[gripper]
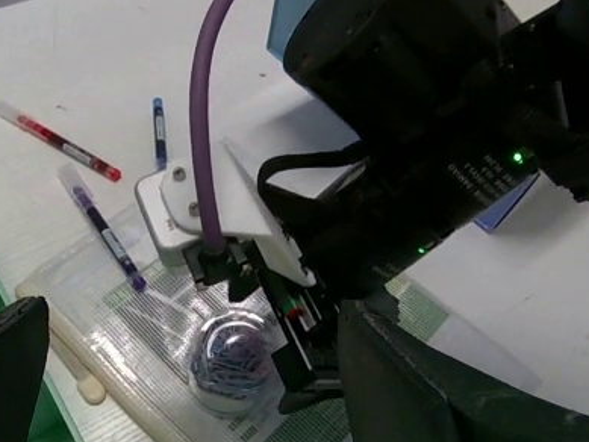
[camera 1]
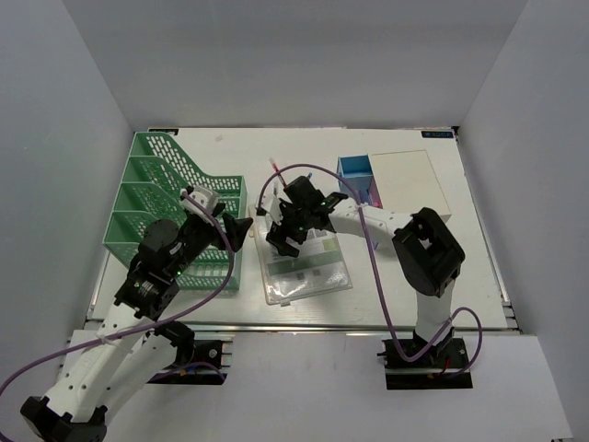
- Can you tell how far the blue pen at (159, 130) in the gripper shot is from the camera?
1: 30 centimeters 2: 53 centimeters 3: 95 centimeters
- 2
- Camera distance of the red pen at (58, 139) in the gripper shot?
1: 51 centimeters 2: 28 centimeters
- 1
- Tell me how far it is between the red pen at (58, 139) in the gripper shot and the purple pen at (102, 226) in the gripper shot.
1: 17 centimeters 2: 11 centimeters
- 2
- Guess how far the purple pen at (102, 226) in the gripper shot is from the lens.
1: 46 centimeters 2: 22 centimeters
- 1
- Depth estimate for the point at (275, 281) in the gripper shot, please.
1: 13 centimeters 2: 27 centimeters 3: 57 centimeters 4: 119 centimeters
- 2
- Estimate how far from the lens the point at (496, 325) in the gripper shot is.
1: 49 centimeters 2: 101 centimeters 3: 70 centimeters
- 1
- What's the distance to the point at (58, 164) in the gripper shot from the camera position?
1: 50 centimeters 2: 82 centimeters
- 1
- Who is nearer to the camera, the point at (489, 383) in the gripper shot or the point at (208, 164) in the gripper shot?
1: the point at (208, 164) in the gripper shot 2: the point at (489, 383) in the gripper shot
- 2
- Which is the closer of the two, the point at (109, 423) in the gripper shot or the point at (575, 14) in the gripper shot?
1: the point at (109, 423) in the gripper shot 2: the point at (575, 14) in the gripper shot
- 2
